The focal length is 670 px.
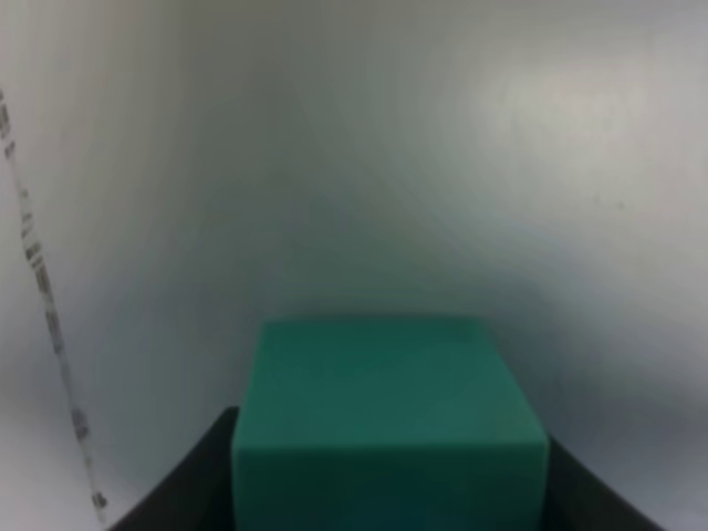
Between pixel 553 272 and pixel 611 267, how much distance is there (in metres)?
0.010

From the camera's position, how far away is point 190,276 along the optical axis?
131mm

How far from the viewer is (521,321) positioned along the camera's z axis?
130 mm

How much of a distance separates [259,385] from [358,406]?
16mm

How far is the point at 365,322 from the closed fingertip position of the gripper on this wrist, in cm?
2.1

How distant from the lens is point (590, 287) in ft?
0.418

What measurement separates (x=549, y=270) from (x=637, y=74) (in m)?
0.037

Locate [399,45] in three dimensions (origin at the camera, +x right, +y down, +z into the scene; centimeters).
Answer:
(0.7, -3.8, 11.6)

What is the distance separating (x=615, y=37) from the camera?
0.373ft

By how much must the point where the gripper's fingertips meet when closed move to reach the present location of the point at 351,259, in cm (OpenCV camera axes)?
(-0.5, -3.2, 0.4)

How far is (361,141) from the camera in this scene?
0.121 meters

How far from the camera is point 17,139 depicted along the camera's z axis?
0.408 feet

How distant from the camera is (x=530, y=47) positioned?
11.5 centimetres

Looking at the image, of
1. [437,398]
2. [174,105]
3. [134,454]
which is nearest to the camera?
[437,398]

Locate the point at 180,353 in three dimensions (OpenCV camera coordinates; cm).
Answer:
(-3.6, 1.7, 13.6)

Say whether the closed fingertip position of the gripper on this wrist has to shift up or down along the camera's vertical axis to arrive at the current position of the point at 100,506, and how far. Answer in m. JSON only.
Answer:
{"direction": "down", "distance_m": 0.022}

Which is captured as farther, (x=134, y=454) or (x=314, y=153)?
(x=134, y=454)

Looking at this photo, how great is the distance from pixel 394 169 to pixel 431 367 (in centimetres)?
3.7

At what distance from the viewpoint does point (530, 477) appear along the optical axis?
0.096 m

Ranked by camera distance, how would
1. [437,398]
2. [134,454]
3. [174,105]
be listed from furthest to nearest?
[134,454] > [174,105] > [437,398]

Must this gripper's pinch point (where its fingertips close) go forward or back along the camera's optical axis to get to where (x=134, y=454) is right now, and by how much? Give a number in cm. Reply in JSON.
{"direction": "forward", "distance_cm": 2.0}

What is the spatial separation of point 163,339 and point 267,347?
0.031 m

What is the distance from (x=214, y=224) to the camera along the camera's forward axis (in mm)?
127

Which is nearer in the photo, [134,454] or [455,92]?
[455,92]

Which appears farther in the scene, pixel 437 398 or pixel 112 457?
pixel 112 457

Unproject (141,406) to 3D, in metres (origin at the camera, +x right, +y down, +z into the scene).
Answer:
(-0.046, 0.028, 0.140)

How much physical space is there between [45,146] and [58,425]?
5.9 cm
